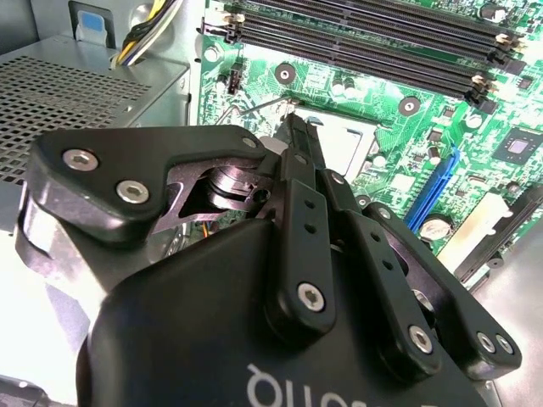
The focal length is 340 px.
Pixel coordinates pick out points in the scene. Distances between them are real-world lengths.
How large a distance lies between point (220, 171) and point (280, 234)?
41mm

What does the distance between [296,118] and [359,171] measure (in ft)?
0.264

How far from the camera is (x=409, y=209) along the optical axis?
243 mm

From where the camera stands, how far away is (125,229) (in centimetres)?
7.1

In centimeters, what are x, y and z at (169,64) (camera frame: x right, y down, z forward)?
(-6.2, -8.5, 20.6)

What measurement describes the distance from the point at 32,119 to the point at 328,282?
138 mm

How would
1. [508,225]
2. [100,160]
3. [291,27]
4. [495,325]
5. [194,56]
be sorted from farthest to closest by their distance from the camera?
[508,225]
[194,56]
[291,27]
[495,325]
[100,160]

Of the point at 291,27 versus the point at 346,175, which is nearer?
the point at 291,27

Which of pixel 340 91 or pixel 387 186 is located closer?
pixel 340 91

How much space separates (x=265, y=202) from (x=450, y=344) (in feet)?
0.241

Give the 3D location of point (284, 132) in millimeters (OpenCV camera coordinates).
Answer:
(7, -32, 156)

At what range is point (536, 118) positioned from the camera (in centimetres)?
19.0

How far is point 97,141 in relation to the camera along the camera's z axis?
8.1cm

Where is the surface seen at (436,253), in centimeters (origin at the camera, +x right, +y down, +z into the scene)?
(13.3, 4.1, 26.7)

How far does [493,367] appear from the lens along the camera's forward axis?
0.086m

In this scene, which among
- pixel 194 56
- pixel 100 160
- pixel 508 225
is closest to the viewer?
pixel 100 160

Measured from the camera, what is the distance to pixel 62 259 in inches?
2.93

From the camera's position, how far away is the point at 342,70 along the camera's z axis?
190 mm

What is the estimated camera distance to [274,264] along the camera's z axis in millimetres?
78

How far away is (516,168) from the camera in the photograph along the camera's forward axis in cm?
21.1

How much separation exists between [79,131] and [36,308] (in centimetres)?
7.6

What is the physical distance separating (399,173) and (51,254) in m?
0.205

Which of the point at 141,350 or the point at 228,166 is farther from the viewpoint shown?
the point at 228,166
